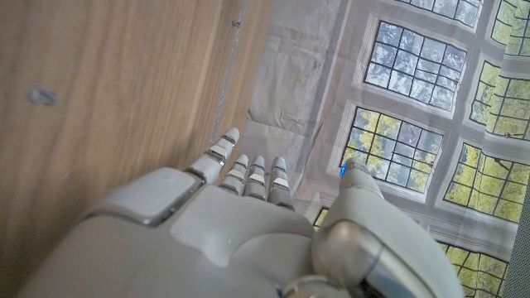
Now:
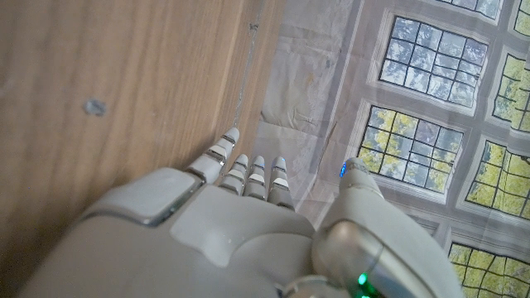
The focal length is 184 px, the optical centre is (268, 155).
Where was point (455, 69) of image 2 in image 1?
[435, 73]
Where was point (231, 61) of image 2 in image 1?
[211, 58]
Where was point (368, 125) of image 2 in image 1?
[354, 126]
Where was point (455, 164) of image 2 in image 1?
[435, 165]
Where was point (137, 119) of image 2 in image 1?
[97, 111]
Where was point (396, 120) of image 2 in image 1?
[380, 121]
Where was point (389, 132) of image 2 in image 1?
[373, 132]
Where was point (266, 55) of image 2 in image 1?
[252, 53]
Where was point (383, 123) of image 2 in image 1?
[367, 124]
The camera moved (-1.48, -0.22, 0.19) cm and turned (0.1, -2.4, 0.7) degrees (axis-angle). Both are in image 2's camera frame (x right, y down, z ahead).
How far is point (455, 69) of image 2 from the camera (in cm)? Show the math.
Match in image 1: (435, 73)
Lens distortion: small, but non-square pixels can throw off triangulation
Depth by eye ≈ 49.9 cm
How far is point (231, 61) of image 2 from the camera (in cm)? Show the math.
Match in image 1: (211, 58)
Lens distortion: small, but non-square pixels can throw off triangulation
Depth by eye ≈ 20.0 cm
